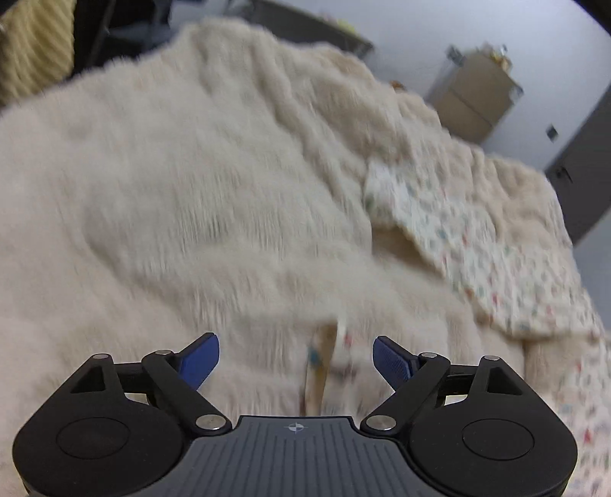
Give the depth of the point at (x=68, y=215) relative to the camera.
0.16 m
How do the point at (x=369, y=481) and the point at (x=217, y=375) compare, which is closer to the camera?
The point at (x=369, y=481)
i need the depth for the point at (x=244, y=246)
0.23 m
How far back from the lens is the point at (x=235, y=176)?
0.26 m
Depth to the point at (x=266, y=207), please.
0.26 m
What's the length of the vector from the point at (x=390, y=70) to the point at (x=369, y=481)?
2.17 m
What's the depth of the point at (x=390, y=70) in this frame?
1.54 m
